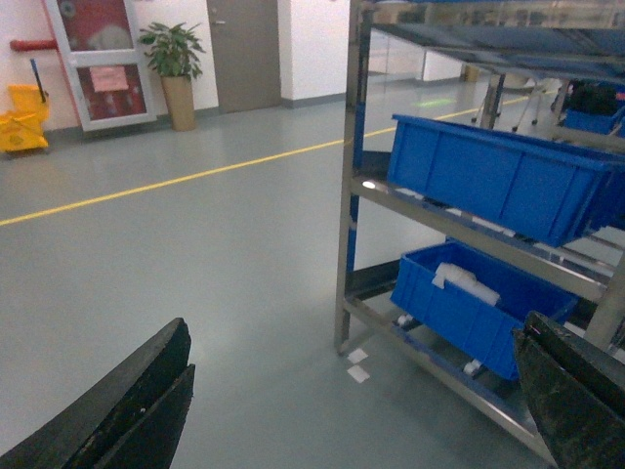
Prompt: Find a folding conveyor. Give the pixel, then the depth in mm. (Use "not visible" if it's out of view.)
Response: not visible

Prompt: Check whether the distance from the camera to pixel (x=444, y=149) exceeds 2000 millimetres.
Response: No.

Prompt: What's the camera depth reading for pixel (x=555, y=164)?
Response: ~724 millimetres.

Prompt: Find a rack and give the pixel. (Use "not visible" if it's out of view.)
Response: (x=352, y=176)

